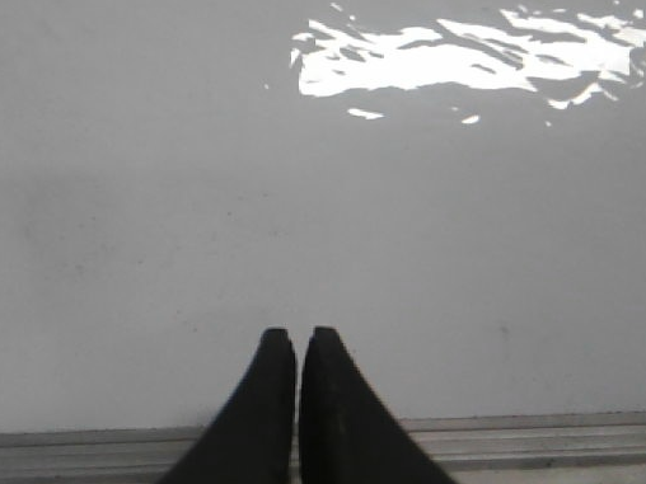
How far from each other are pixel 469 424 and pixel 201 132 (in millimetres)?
108

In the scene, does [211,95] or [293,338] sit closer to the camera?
[293,338]

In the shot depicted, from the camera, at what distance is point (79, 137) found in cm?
17.9

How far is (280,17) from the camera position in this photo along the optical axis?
0.18m

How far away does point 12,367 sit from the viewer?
17.0 cm

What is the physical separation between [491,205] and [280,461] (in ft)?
0.41

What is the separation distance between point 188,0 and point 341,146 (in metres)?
0.06

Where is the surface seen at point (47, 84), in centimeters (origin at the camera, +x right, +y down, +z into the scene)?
(-8.1, -4.6, 18.0)

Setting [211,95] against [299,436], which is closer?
[299,436]

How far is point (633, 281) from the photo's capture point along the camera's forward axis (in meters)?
0.18

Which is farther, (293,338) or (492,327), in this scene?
(492,327)

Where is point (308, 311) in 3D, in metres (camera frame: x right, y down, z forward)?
(-0.004, 0.019, 0.176)

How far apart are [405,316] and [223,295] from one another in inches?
2.00

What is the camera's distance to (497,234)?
0.18m

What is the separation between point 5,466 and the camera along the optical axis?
15.7 centimetres

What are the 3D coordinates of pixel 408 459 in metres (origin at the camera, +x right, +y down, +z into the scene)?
(0.010, 0.025, 0.076)

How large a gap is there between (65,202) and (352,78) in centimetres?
9.0

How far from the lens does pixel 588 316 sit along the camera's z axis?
0.582 feet

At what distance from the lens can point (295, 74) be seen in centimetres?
18.3

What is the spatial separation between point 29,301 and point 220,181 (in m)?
0.06

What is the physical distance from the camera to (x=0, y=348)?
0.17 meters
